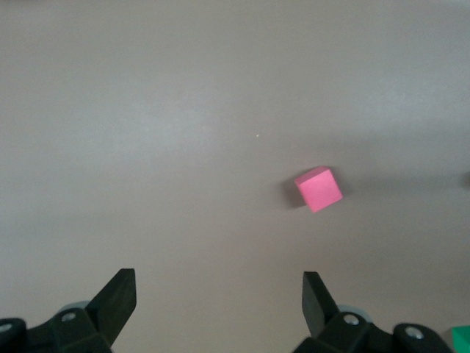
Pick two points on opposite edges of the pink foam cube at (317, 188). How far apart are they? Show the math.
Actual size ≈ 6.5 cm
Edge pixels: (302, 196), (335, 180)
Size in pixels = √((335 − 302)² + (196 − 180)²) = 37 px
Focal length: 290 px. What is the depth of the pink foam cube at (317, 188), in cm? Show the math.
Distance from the camera = focal length × actual size / size in pixels = 290 × 6.5 / 37 = 50.9 cm
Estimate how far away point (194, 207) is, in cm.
59.0
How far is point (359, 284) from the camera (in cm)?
59.5
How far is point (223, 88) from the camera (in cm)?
54.9
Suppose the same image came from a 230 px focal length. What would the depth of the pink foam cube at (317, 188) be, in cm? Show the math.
Distance from the camera = focal length × actual size / size in pixels = 230 × 6.5 / 37 = 40.4 cm
